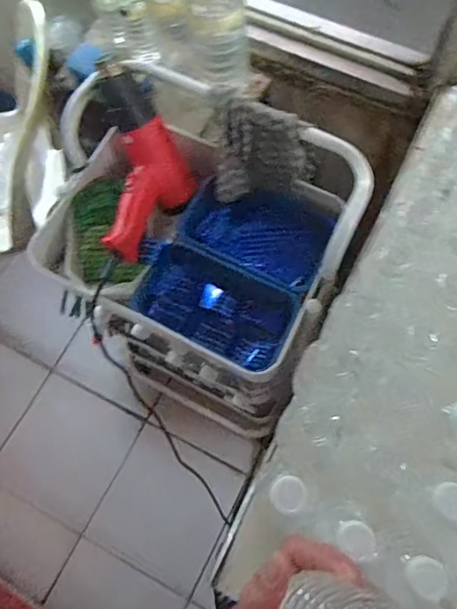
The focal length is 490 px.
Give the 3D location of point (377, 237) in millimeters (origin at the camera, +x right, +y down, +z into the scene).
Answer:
(173, -79, 538)

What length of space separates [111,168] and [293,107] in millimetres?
353

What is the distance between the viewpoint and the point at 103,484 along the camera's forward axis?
127.4 centimetres

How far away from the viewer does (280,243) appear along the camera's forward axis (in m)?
0.746

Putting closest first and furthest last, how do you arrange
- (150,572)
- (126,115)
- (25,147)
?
(126,115), (25,147), (150,572)

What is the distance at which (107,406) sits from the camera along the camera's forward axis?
1.329 meters

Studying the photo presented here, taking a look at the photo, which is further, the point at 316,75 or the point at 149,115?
the point at 316,75

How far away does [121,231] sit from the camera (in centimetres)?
68.3

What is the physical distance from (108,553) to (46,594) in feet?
0.477

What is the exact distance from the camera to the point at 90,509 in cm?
126.1

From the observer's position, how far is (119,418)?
4.343 feet

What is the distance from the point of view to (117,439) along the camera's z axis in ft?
4.292

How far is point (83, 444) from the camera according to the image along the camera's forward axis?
1.295 metres

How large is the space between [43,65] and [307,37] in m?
0.435

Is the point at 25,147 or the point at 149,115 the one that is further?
the point at 25,147

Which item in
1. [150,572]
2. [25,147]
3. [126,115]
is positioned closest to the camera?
[126,115]

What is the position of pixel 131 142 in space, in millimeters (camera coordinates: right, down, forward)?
(-131, -232, 687)

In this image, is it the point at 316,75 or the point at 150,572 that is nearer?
the point at 316,75

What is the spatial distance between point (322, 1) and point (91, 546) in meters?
2.247

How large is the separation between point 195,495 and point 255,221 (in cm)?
81.4

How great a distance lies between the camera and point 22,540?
3.977 ft

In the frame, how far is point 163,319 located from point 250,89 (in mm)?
412

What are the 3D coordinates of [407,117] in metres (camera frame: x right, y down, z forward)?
(0.295, -0.308, 0.754)
